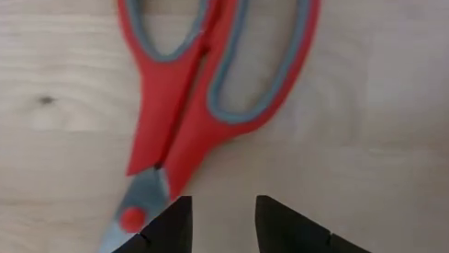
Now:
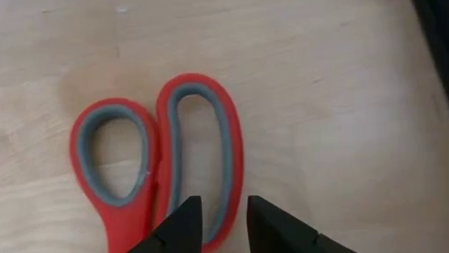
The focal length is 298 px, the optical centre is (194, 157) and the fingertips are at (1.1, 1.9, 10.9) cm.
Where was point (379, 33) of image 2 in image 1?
out of view
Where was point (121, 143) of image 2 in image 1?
out of view
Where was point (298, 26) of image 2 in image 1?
out of view
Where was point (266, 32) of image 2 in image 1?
out of view
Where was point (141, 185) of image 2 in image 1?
[190, 44]
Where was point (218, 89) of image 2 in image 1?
out of view
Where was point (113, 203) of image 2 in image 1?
[155, 58]
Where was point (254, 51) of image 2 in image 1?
out of view
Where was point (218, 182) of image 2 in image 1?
[274, 65]
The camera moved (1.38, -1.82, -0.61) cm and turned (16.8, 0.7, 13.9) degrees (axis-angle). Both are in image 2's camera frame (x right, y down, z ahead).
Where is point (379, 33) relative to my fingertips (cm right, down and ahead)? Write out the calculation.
Same point in image 1: out of view, so can't triangulate
Depth ≈ 13.3 cm
Right of the camera ≈ 8.4 cm
Down from the camera ≈ -5.6 cm
From the fingertips = (right, down, depth) - fingertips = (8.4, -5.6, 13.3) - (1.1, 1.9, 10.9) = (7.3, -7.5, 2.4) cm
Between the fingers? no
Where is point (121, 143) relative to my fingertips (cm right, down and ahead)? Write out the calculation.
Same point in image 1: out of view, so can't triangulate
Depth ≈ 13.5 cm
Right of the camera = (x - centre x) · depth / focal length = (121 - 194) · 13.5 / 298 = -3.3 cm
Down from the camera = (y - centre y) · depth / focal length = (143 - 157) · 13.5 / 298 = -0.6 cm
From the fingertips = (right, down, depth) - fingertips = (-3.3, -0.6, 13.5) - (1.1, 1.9, 10.9) = (-4.4, -2.5, 2.6) cm
Between the fingers? no
